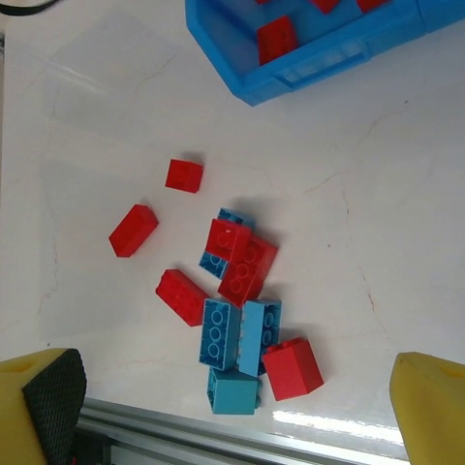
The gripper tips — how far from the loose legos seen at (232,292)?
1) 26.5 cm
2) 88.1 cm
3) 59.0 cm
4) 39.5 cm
1
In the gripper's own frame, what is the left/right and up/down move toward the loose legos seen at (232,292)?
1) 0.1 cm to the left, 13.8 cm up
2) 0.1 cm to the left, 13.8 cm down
2
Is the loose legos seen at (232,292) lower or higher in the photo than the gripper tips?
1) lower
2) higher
2
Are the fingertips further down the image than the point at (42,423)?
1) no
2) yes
1
